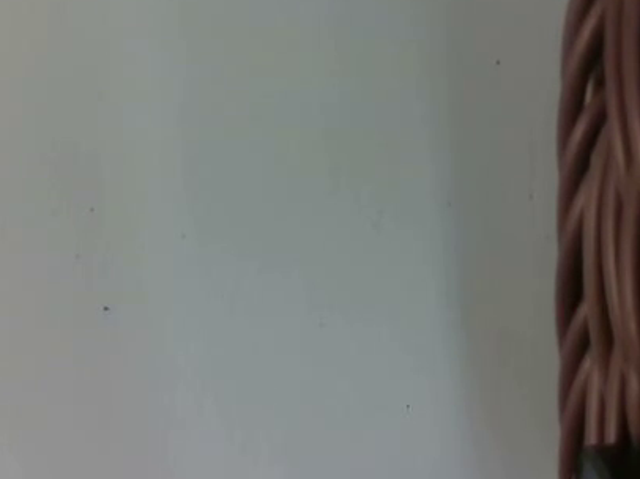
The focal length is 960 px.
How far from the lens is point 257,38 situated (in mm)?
264

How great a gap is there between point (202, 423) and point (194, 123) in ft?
0.269

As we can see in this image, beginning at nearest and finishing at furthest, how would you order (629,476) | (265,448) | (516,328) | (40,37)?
(629,476) < (40,37) < (265,448) < (516,328)

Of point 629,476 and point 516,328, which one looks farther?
point 516,328

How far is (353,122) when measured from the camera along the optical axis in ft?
0.911

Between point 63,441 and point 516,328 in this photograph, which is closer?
point 63,441

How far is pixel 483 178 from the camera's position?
0.296 m

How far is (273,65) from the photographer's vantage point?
267 mm

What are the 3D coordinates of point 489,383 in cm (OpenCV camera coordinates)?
(5.3, 4.5, 30.3)

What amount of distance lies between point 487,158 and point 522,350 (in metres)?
0.062

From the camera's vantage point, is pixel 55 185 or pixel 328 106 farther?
pixel 328 106

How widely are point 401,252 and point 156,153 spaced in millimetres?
79

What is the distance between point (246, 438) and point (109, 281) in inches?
2.36

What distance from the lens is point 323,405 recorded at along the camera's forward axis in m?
0.280

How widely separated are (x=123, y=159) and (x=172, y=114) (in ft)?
0.059

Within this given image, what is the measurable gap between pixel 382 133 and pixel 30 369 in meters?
0.118

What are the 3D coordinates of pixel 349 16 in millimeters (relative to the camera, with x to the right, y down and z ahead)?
(8, -63, 275)

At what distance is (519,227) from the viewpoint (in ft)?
0.994

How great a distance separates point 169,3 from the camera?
0.254m

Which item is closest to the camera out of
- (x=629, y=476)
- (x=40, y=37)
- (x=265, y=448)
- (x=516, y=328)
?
(x=629, y=476)

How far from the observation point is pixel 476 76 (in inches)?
11.53

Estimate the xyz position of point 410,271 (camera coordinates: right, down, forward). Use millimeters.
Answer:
(27, 10, 289)

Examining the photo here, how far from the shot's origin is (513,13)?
0.972ft
